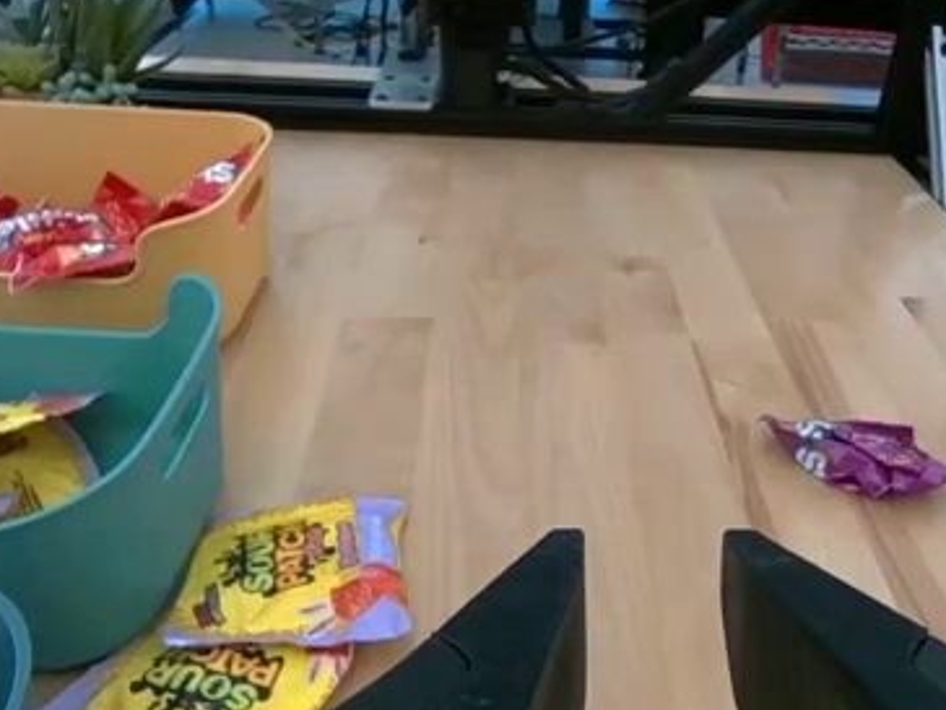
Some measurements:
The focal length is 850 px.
**Question:** If the wrist camera rolled 180 degrees about its lens axis, on which side of the purple packet at 864,459 would the yellow candy packet at 172,693 appear, left or right?
**Answer:** Right

**Question:** Suppose this photo were printed on window glass so it reads correctly from indoors. Seen from indoors, is the yellow candy packet at 172,693 to the left or right of the purple packet at 864,459?
**Answer:** Left

**Question:** If the purple packet at 864,459 were perfectly sharp in this shot, would any blur on the yellow candy packet at 172,693 come from it being in front of the focus or behind the focus?
**Answer:** In front of the focus

**Question:** If a function returns true when its first argument is nearer the camera, does `check(the purple packet at 864,459, the yellow candy packet at 172,693)` return true?
**Answer:** No

